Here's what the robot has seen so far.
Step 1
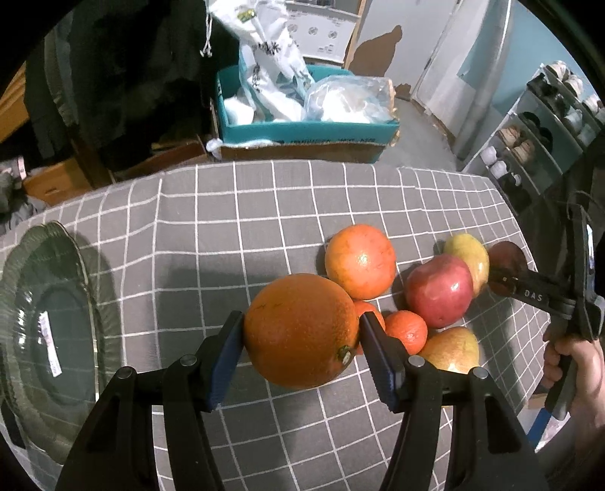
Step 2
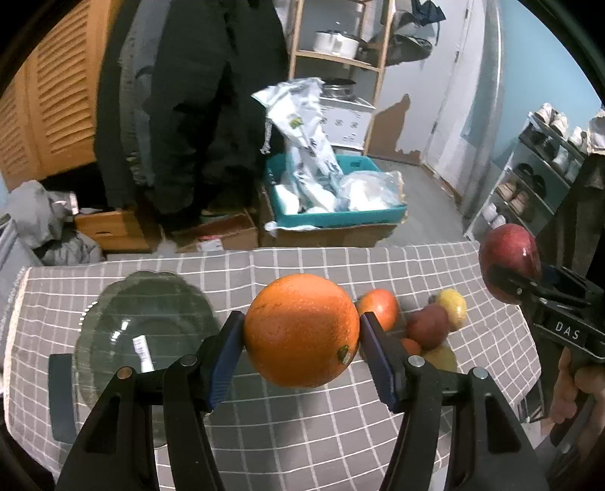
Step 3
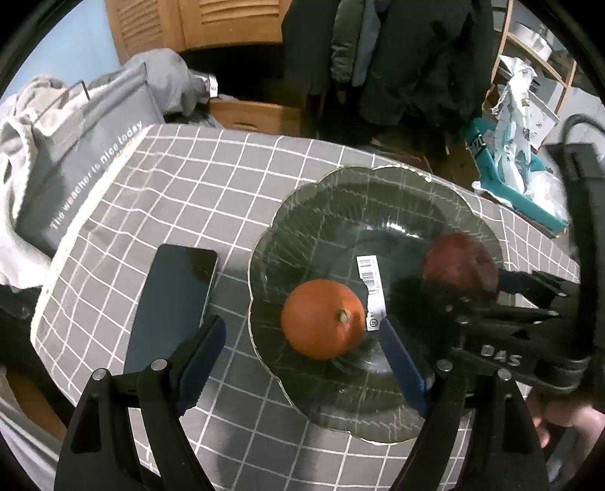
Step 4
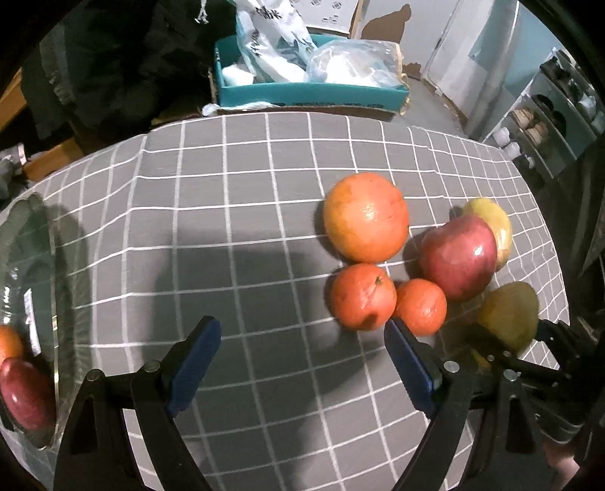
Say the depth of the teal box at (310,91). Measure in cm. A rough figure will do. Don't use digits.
thirty centimetres
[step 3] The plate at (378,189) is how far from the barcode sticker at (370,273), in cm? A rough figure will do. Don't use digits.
ten centimetres
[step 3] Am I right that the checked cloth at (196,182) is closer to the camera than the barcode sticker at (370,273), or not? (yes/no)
no
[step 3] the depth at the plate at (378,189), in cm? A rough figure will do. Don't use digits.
twenty-four centimetres
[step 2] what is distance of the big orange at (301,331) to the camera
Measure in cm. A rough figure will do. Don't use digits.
nine centimetres
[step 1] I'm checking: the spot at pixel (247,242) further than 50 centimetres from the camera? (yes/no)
no
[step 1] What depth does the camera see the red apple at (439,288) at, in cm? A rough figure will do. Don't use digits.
eighteen centimetres
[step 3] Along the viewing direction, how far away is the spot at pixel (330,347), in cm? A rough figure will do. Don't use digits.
fifteen centimetres
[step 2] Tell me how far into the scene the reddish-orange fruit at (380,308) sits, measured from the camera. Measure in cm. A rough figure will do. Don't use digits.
thirty centimetres
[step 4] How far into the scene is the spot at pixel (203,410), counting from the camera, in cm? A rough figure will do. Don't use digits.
eleven centimetres
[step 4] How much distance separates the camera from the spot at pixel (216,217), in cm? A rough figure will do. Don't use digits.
seventeen centimetres
